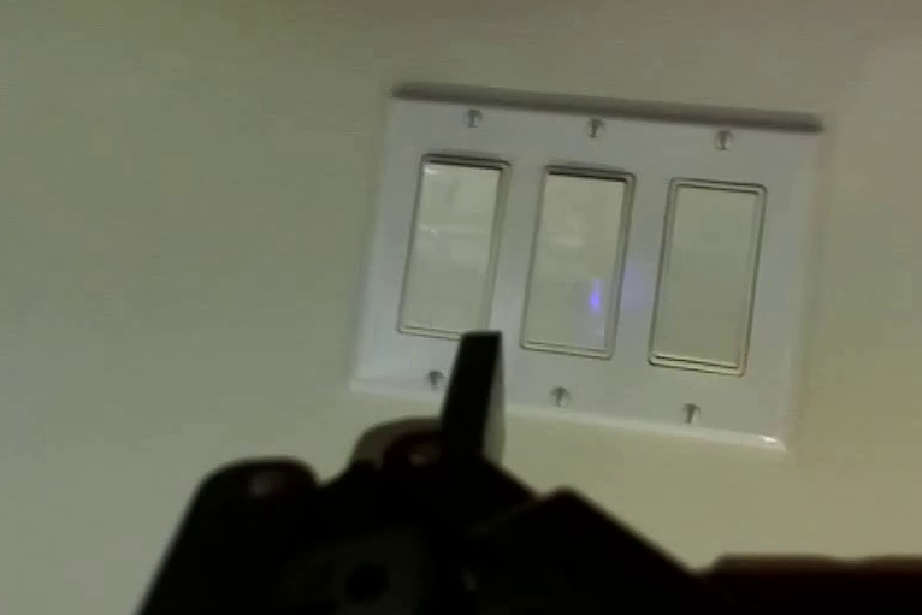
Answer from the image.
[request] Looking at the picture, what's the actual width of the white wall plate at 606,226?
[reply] 15.9 centimeters
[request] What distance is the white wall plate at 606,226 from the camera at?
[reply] 32.1 centimeters
